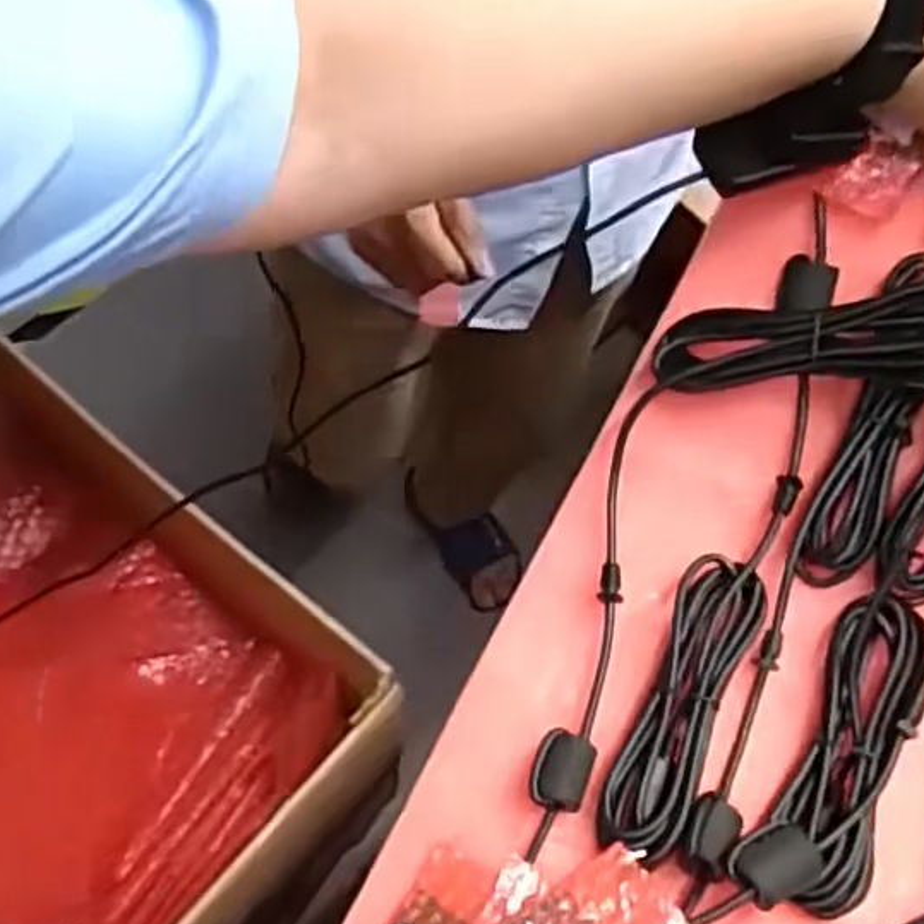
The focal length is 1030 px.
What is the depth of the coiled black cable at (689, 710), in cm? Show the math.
Endpoints: (738, 562), (628, 851)
Actual size ≈ 13.9 cm
Size in pixels = √((738 − 628)² + (851 − 562)²) = 309 px
Distance from the camera = focal length × actual size ÷ size in pixels = 1030 × 13.9 ÷ 309 = 46.3 cm
